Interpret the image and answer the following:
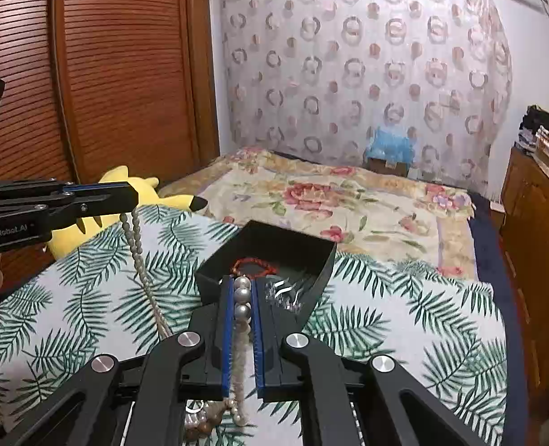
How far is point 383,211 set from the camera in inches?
43.36

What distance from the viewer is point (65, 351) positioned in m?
0.242

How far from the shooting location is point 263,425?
204 millimetres

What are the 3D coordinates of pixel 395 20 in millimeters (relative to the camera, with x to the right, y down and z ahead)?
(901, -1395, 1428)

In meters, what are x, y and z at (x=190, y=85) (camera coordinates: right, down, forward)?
(-0.425, -0.729, 1.283)

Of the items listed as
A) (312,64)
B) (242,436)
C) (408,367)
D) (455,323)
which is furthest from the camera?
(312,64)

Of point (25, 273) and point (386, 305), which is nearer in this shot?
point (386, 305)

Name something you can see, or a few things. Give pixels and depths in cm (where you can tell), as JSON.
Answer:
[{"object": "strand", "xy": [140, 269]}, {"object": "red bracelet", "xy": [253, 265]}, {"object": "slatted wardrobe", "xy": [19, 72]}, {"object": "black box", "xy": [280, 247], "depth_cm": 38.5}]

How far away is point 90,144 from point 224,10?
1.837m

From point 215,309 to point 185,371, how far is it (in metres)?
0.033

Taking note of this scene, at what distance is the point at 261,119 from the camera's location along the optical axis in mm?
2248

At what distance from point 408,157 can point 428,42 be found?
0.874 m

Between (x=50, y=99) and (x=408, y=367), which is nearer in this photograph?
(x=408, y=367)

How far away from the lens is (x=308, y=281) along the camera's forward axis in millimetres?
364

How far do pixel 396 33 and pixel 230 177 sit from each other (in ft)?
5.151

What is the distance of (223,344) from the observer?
79 mm

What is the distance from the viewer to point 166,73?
1117mm

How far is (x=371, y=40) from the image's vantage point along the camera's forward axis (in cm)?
158.0
